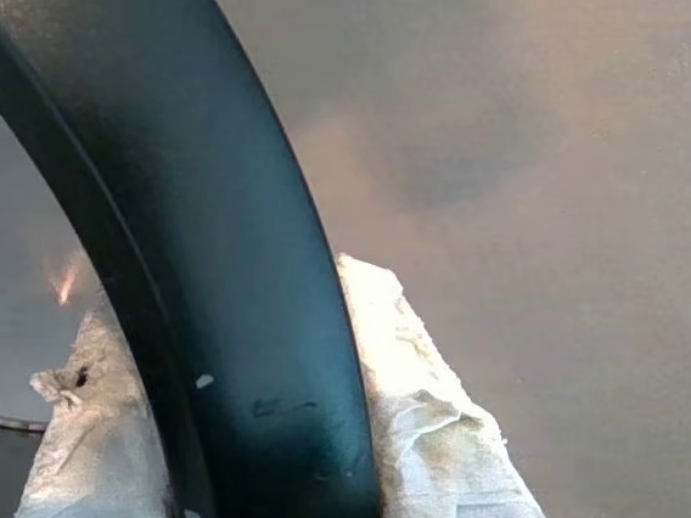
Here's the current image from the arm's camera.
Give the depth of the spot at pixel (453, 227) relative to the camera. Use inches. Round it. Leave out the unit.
19
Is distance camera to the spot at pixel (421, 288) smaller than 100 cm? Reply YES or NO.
YES.
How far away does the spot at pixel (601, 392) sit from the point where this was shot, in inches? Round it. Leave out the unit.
21
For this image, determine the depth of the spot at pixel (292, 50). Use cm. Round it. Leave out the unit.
46
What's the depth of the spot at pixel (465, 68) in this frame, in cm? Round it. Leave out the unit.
48
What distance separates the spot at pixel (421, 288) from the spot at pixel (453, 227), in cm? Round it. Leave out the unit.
4
